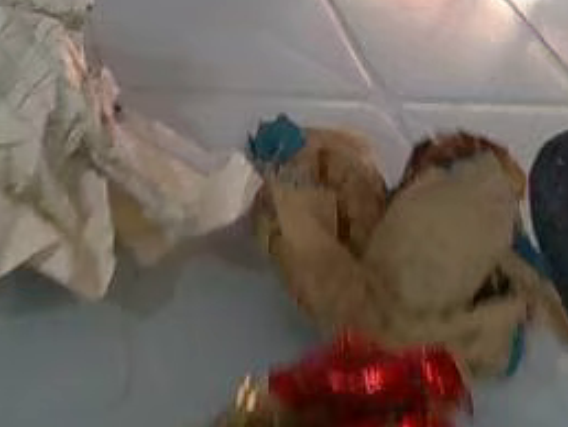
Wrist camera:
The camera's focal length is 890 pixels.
**Question:** Which is the more distant of the point at column 379, row 75 and the point at column 80, row 80?
(a) the point at column 379, row 75
(b) the point at column 80, row 80
**Answer:** a

**Question:** Which is the more distant of the point at column 252, row 414 and the crumpled brown paper ball at column 417, row 232?
(a) the point at column 252, row 414
(b) the crumpled brown paper ball at column 417, row 232
**Answer:** b

**Question:** Which is the more distant of the point at column 238, row 104 and the point at column 558, row 278?
(a) the point at column 238, row 104
(b) the point at column 558, row 278
**Answer:** a

**Question:** Say how far the point at column 45, row 179 is from the crumpled brown paper ball at column 417, row 232.
(a) 153 mm
(b) 277 mm
(c) 85 mm
**Answer:** c

**Question:** What depth does the camera see the point at column 128, row 291 at?
(a) 964 mm
(b) 94 mm
(c) 204 mm
(d) 443 mm
**Answer:** c

**Question:** If I'm looking through this camera, how far away is the point at column 45, row 179?
(a) 105 mm
(b) 197 mm
(c) 55 mm
(d) 371 mm
**Answer:** b

